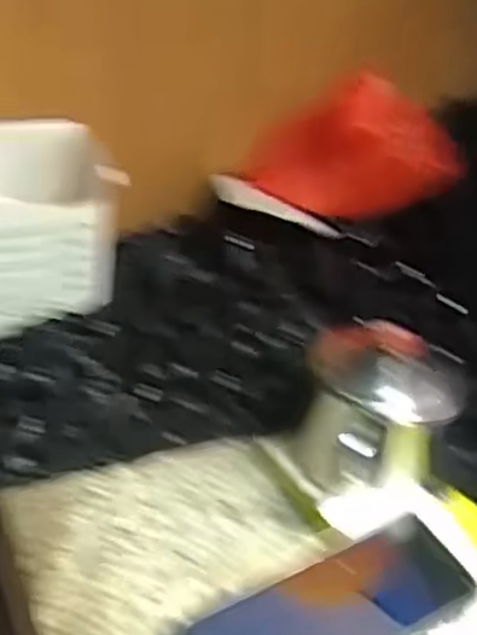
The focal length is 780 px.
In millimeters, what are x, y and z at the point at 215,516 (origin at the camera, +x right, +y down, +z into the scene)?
(-14, 124, 477)

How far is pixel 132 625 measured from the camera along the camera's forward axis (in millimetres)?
404

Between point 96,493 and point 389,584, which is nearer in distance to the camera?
point 389,584

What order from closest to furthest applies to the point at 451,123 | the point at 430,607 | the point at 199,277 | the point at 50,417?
1. the point at 430,607
2. the point at 50,417
3. the point at 199,277
4. the point at 451,123

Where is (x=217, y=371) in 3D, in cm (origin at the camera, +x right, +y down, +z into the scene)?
(-1.5, 3.9, 56.3)

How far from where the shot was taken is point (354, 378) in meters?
0.453

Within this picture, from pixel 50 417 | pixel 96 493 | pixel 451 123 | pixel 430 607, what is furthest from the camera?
pixel 451 123

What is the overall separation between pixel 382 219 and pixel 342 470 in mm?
276

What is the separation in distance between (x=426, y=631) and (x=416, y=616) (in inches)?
0.50

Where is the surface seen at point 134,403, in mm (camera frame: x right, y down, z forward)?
(-74, 62, 553)

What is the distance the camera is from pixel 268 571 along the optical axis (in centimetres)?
42.9

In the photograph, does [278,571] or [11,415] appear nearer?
[278,571]

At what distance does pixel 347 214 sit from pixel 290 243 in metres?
0.065

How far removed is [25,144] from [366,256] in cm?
27.3

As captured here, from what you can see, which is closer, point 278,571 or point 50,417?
point 278,571

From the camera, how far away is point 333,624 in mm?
397

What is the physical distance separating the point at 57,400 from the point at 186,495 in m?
0.120

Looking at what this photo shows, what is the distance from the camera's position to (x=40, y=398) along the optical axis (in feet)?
1.760

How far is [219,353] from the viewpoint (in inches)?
22.48

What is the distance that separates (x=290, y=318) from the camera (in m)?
0.591

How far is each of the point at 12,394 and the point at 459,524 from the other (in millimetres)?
304

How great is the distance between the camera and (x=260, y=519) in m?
0.477

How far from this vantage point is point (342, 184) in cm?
62.9
